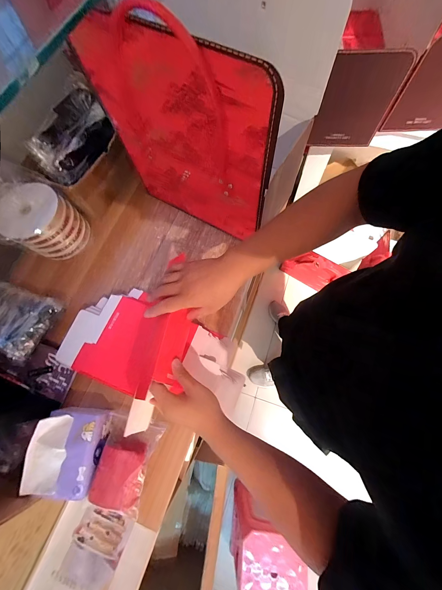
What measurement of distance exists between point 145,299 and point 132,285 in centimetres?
6.5

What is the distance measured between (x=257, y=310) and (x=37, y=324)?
3.490 feet

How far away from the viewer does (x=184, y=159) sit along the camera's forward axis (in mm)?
438

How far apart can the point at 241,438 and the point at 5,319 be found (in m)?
0.54

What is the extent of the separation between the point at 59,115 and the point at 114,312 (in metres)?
0.47

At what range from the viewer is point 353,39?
633 millimetres

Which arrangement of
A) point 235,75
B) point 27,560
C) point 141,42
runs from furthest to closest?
point 27,560 > point 141,42 > point 235,75

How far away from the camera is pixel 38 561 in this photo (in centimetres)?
47.7

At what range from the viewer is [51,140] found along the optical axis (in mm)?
542

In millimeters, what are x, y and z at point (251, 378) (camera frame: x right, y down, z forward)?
(164, 440, 1188)

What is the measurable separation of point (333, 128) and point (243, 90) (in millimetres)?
491

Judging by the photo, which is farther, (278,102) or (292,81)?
(292,81)

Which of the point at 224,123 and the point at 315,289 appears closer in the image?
the point at 224,123

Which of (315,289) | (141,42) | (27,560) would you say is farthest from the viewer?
(315,289)

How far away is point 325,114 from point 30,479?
1007 mm

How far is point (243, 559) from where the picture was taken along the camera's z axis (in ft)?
2.54

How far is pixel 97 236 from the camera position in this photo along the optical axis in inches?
24.59

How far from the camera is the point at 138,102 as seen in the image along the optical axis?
0.39 m

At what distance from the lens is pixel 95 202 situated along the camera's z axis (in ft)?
1.92

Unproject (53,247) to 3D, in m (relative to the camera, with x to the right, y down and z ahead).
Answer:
(-0.399, -0.112, 0.572)

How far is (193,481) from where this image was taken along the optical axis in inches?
41.34

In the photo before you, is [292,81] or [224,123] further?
[292,81]

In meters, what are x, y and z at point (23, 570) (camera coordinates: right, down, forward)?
(-0.368, 0.518, 0.444)
